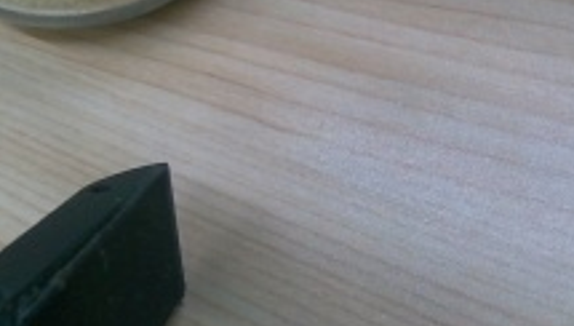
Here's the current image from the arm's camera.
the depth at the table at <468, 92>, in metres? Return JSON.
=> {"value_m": 0.152}
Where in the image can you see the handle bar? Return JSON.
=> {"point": null}
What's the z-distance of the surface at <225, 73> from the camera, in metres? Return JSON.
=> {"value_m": 0.169}
